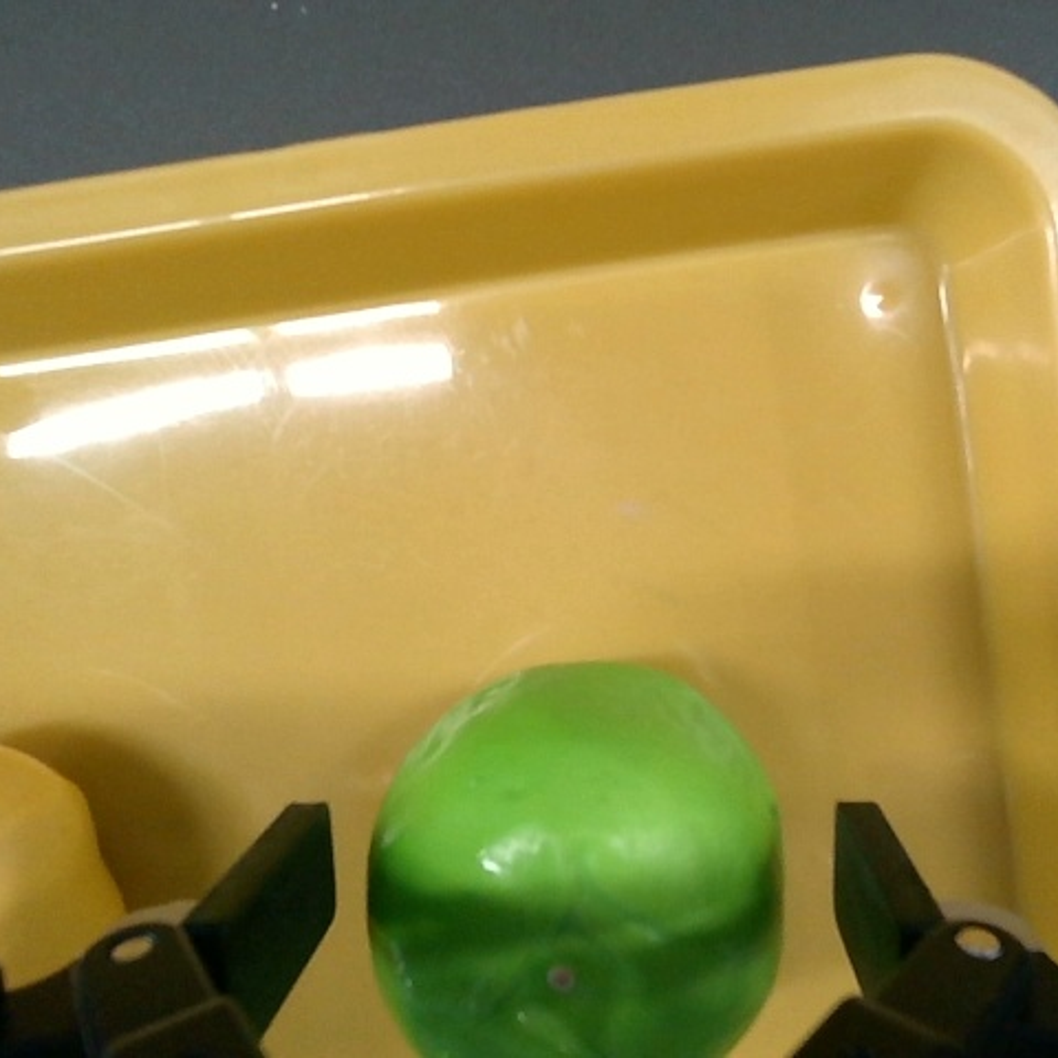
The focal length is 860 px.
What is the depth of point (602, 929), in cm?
12.6
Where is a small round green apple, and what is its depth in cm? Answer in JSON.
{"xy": [574, 860], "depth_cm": 12.6}
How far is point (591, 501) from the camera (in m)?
0.19
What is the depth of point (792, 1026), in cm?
19.5
